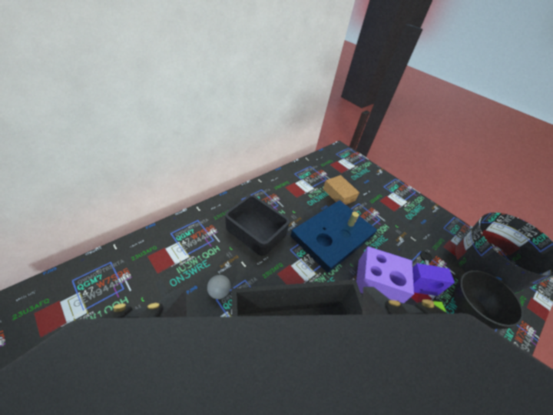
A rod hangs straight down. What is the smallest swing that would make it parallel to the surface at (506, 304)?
Roughly 17°.
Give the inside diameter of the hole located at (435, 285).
Roughly 3 centimetres.
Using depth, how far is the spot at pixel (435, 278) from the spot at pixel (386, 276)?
Roughly 10 centimetres.
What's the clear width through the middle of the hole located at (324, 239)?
Roughly 4 centimetres.
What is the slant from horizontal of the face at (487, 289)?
Roughly 66°.
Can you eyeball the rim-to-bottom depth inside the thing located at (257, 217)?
Roughly 4 centimetres.
